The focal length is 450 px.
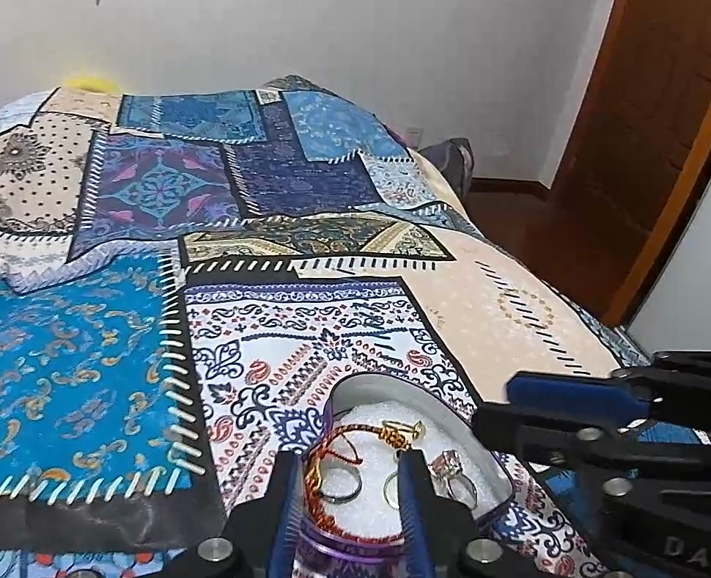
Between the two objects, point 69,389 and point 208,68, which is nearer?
point 69,389

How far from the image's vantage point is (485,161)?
80.47 inches

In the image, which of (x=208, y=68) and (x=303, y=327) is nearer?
(x=303, y=327)

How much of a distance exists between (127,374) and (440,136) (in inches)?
72.22

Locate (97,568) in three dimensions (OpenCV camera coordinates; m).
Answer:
(-0.111, 0.114, 0.141)

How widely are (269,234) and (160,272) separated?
106mm

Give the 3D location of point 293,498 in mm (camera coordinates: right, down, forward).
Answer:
(-15, 49, 97)

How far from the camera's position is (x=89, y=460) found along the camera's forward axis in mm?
186

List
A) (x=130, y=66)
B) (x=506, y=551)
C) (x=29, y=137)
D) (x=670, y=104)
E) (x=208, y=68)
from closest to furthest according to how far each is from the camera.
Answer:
1. (x=506, y=551)
2. (x=29, y=137)
3. (x=130, y=66)
4. (x=208, y=68)
5. (x=670, y=104)

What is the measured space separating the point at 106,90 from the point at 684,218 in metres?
1.731

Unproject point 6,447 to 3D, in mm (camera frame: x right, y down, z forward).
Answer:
(-183, 75, 172)

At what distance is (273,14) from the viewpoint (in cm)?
126.3

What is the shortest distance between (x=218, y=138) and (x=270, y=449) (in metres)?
0.623

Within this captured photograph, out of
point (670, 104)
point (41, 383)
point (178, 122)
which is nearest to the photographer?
point (41, 383)

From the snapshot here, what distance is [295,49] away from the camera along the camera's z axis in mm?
1380

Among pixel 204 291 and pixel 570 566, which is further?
pixel 204 291

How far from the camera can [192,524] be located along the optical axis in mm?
178

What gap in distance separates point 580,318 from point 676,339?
96.0 centimetres

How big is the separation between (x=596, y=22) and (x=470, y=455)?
2.319 m

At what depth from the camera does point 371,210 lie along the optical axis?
56.9 centimetres

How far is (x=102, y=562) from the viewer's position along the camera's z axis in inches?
5.69

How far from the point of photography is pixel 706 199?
3.045ft

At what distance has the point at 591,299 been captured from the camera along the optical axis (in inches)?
63.04
